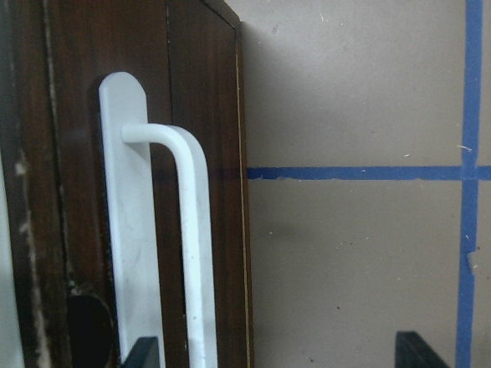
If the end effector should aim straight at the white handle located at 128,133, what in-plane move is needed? 5.8 centimetres to the left / 8.5 centimetres up
